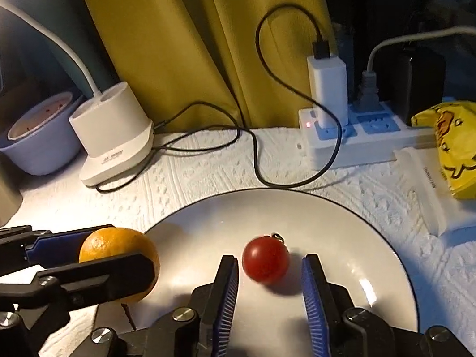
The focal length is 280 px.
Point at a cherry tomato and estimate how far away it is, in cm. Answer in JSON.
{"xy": [267, 258], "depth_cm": 14.6}
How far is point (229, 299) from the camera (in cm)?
9.6
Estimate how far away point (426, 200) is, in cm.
17.6
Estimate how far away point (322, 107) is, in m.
0.224
